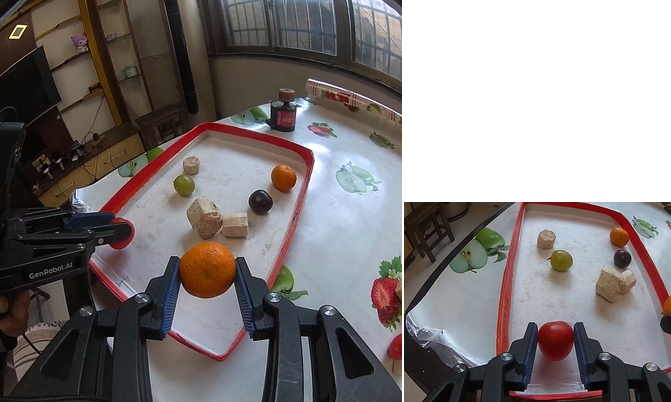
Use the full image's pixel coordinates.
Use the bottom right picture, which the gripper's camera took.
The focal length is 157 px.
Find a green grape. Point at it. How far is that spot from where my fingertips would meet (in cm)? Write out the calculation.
Where the fingertips would meet: at (554, 327), depth ≈ 13.1 cm
Green grape: at (561, 260), depth ≈ 18.4 cm
Ahead = object depth - fingertip depth = 18.4 - 13.1 = 5.3 cm
Right of the fingertips ≈ 0.9 cm
Down from the fingertips ≈ -6.6 cm
Distance = √(ahead² + right² + down²) = √(5.3² + 0.9² + (-6.6)²) = 8.5 cm
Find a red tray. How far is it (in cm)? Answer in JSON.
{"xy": [509, 262], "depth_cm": 16.2}
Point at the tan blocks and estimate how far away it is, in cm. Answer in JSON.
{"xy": [610, 284], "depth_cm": 16.4}
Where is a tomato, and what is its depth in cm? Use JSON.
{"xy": [555, 340], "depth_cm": 11.4}
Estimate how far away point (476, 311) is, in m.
0.16
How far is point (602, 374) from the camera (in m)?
0.07
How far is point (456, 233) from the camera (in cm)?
134.3
